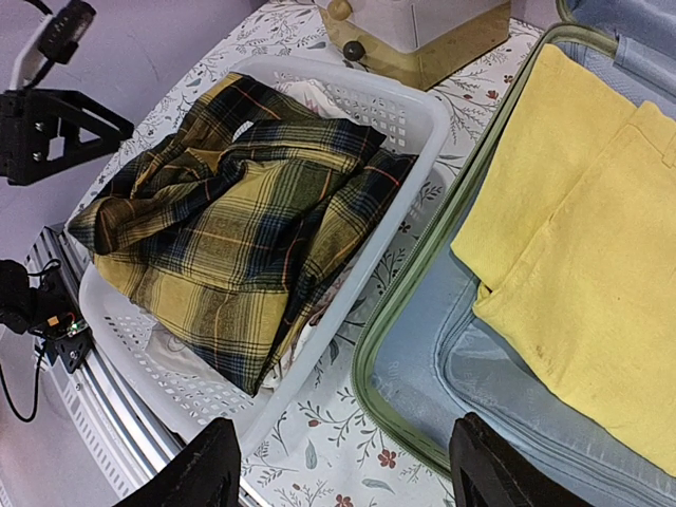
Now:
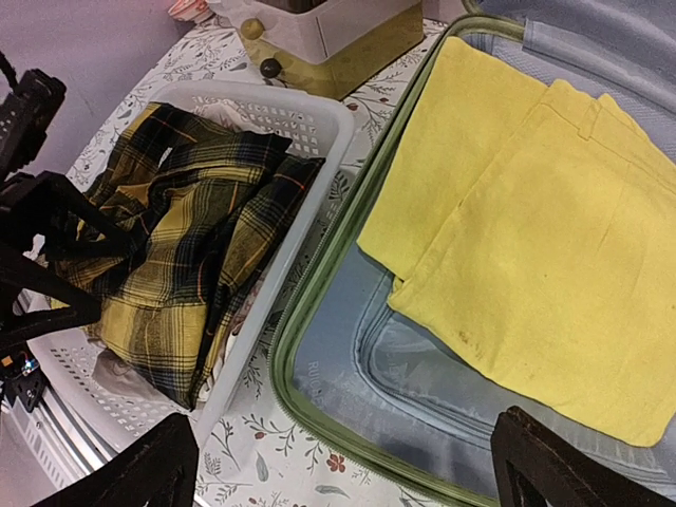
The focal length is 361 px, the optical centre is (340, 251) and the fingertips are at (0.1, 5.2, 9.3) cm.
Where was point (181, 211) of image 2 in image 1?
[261, 187]
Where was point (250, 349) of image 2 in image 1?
[329, 342]
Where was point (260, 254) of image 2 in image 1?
[351, 247]
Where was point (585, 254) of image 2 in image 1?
[657, 281]
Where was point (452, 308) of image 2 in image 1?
[534, 322]
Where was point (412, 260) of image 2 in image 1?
[502, 269]
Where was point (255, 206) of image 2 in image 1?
[346, 197]
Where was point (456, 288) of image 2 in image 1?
[540, 302]
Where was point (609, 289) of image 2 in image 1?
[675, 320]
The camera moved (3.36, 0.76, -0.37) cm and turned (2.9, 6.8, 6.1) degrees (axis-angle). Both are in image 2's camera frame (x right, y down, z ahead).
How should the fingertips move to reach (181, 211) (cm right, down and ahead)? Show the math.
Same point in image 1: (261, 187)
Lens distortion: too large to triangulate
Depth ≈ 27.7 cm
Right of the camera ≈ -13.1 cm
Down from the camera ≈ -3.3 cm
Offset = (right, down, depth) − fingertips = (-13.1, -3.3, 27.7) − (0.1, 5.2, 9.3) = (-13.2, -8.5, 18.4) cm
Would closing now pinch that exact spot? no
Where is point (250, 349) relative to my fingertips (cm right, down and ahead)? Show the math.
Same point in image 1: (329, 342)
Lens distortion: too large to triangulate
Depth ≈ 23.9 cm
Right of the camera ≈ -6.2 cm
Down from the camera ≈ 6.8 cm
Offset = (right, down, depth) − fingertips = (-6.2, 6.8, 23.9) − (0.1, 5.2, 9.3) = (-6.3, 1.6, 14.6) cm
Would closing now pinch that exact spot? no
